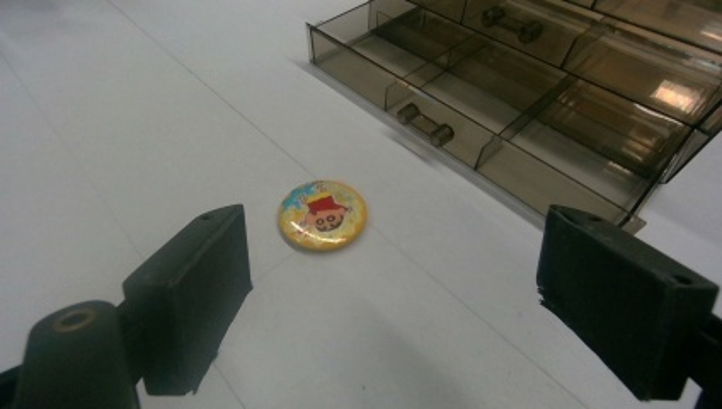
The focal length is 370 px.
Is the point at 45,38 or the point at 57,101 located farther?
the point at 45,38

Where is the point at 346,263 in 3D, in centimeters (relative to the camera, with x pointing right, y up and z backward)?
(-0.7, -2.8, -17.5)

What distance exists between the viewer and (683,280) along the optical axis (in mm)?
63

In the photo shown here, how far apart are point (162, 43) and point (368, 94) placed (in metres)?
0.17

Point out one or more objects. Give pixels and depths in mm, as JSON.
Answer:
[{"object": "box", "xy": [545, 94], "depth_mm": 229}, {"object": "badge", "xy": [322, 213], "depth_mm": 184}]

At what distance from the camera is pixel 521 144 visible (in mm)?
229

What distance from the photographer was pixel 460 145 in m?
0.21

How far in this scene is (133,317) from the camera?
2.48 inches

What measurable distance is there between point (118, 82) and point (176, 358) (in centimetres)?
25.8

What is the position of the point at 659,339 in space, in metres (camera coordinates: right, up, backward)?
(0.052, -0.024, -0.064)

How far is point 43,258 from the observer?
0.560 ft

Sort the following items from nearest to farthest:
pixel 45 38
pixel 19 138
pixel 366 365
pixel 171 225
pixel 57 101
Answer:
pixel 366 365 < pixel 171 225 < pixel 19 138 < pixel 57 101 < pixel 45 38

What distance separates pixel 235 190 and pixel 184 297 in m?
0.14

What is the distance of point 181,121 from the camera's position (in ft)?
0.76

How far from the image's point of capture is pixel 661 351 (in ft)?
0.21

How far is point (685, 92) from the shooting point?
0.603 ft

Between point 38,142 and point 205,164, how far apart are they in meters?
0.10

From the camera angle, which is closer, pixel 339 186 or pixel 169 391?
pixel 169 391
